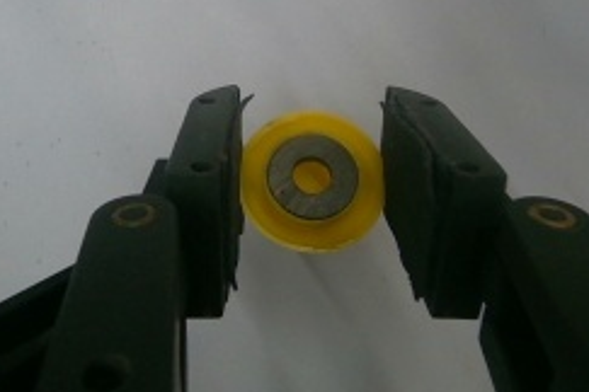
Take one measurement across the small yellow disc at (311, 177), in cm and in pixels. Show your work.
Actual size ≈ 2.4 cm
Endpoints: (311, 112), (311, 250)
Size in pixels = 250 − 112 = 138 px
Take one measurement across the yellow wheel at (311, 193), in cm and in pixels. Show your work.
Actual size ≈ 2.4 cm
Endpoints: (311, 112), (311, 250)
Size in pixels = 250 − 112 = 138 px
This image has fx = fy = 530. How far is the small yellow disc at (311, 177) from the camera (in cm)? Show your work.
Depth = focal length × actual size ÷ size in pixels = 530 × 2.4 ÷ 138 = 9.2 cm
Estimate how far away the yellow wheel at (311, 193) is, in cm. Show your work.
Depth = focal length × actual size ÷ size in pixels = 530 × 2.4 ÷ 138 = 9.2 cm
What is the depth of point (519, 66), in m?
0.13
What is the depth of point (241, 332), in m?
0.13
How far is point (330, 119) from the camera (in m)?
0.09
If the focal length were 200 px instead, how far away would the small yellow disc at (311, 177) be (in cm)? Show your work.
Depth = focal length × actual size ÷ size in pixels = 200 × 2.4 ÷ 138 = 3.5 cm
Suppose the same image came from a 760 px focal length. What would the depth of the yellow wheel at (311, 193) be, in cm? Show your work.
Depth = focal length × actual size ÷ size in pixels = 760 × 2.4 ÷ 138 = 13.2 cm
